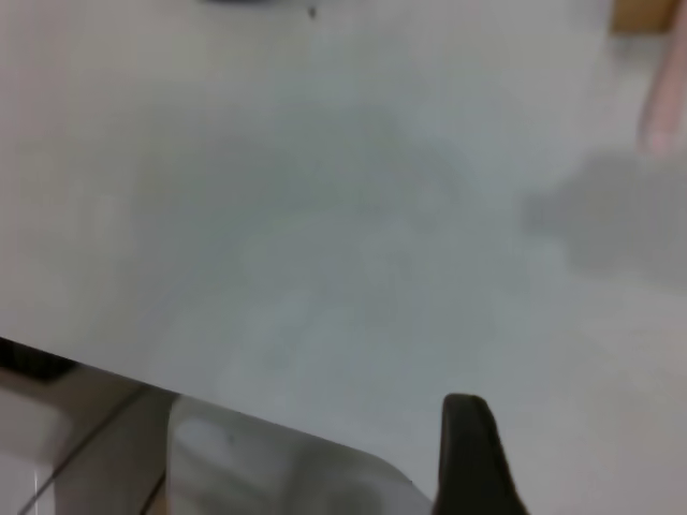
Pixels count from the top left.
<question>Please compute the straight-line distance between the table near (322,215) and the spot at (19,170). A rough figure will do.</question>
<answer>21 centimetres</answer>
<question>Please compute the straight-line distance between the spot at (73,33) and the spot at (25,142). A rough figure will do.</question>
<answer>8 centimetres</answer>
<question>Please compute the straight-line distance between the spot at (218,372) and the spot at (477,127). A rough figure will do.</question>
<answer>21 centimetres</answer>
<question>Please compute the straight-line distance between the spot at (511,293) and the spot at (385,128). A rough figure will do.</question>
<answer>10 centimetres</answer>
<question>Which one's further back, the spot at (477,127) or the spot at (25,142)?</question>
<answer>the spot at (25,142)</answer>
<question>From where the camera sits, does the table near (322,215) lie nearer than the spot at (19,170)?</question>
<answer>yes</answer>
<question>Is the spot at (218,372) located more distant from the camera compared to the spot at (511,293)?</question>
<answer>yes</answer>
